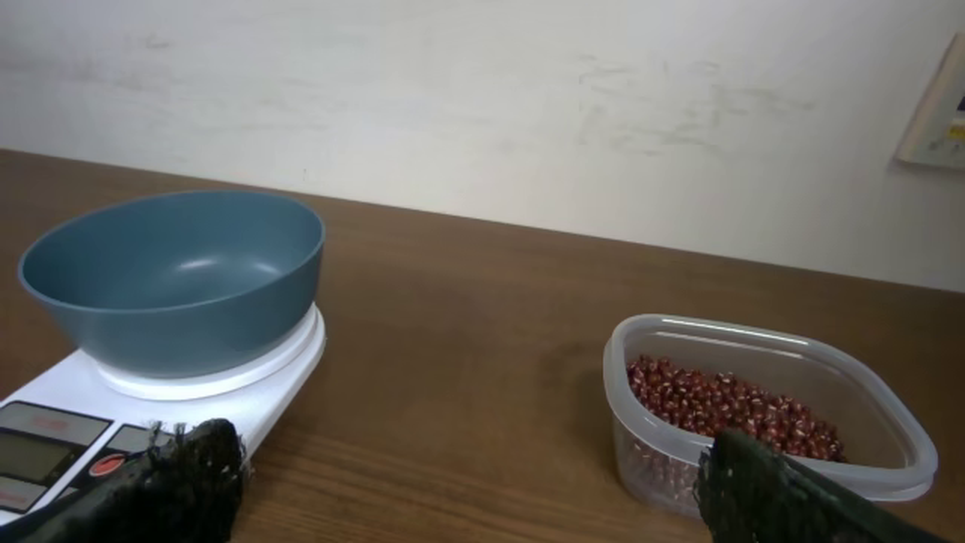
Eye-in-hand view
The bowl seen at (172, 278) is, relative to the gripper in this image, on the left.
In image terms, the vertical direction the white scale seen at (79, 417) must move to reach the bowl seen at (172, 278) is up.
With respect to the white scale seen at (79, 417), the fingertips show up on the right side of the frame.
